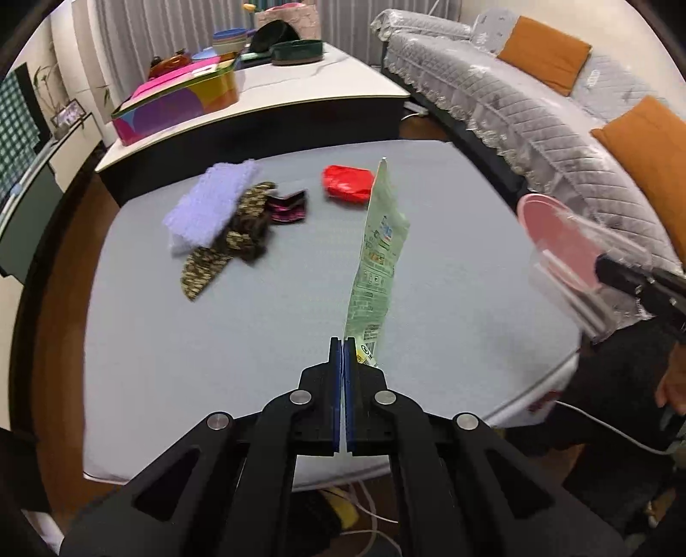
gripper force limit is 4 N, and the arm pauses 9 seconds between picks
**Please determine how far apart the point at (x=463, y=268) and the grey padded table at (x=300, y=309) are.**
20.0 centimetres

**how far apart the point at (x=137, y=411) and the point at (x=281, y=415)**
27.5 centimetres

**Which has more distance from the camera: the point at (x=281, y=415) or the point at (x=378, y=99)?**
The point at (x=378, y=99)

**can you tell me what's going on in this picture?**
a black gripper is holding a green and white plastic wrapper over a grey table with some cloth items and a red packet on it, in a room with a sofa and a white-topped counter.

**How far away from the viewer does the grey padded table at (x=300, y=309) sit?**
27.4 centimetres

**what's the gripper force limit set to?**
4 N

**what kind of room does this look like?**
it looks like a living room with a sofa.

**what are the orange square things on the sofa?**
they're cushions.

